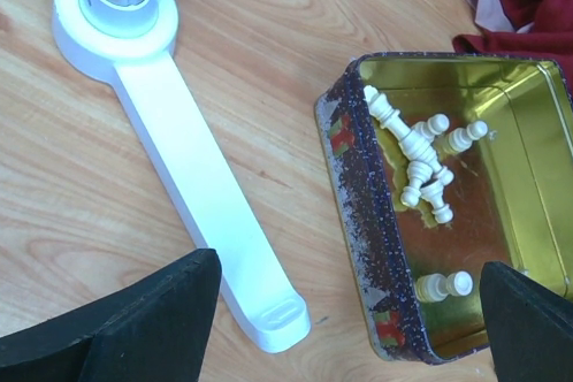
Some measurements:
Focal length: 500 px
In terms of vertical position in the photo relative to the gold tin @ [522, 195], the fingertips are further down.
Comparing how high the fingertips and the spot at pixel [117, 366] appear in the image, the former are higher.
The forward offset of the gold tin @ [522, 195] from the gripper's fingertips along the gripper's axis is 0.16 m.
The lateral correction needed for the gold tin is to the right.
